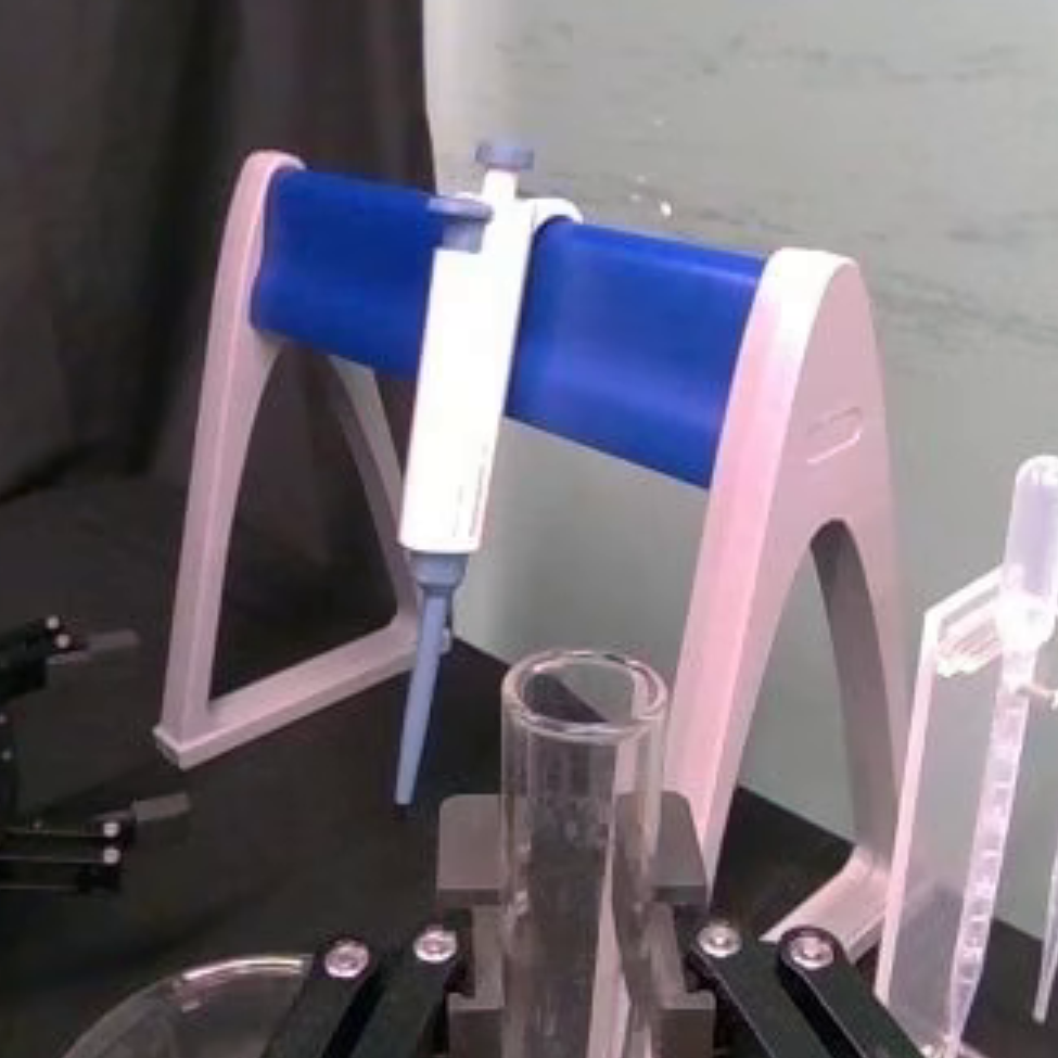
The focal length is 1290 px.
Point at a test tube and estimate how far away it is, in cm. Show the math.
Location: (594, 870)
Edges: (506, 875), (649, 875)
Apparent size = 649 - 506 = 143 px
Real size ≈ 1.6 cm
Depth = focal length · real size / apparent size = 1290 · 1.6 / 143 = 14.4 cm
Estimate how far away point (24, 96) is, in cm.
81.0
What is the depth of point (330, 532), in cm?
106.9
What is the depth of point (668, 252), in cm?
39.4
